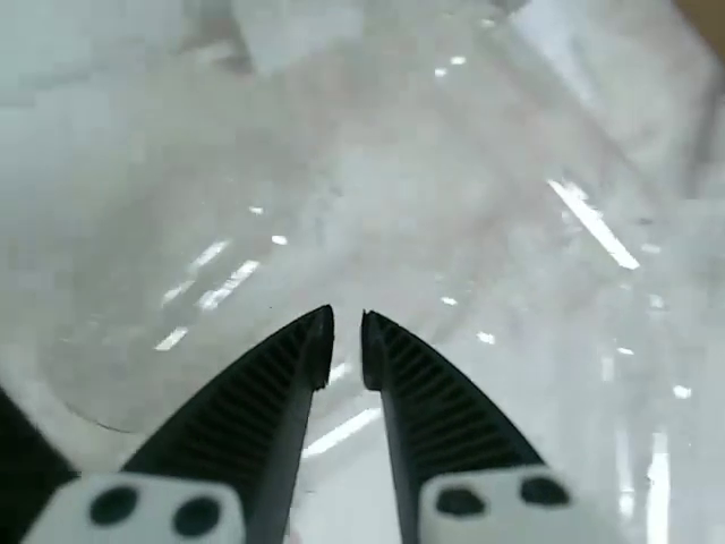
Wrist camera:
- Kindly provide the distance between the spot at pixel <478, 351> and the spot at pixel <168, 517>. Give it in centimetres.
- 15.6 centimetres
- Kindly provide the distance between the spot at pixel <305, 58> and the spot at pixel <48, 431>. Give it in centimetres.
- 16.9 centimetres
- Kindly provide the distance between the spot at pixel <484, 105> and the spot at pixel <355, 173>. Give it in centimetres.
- 5.6 centimetres
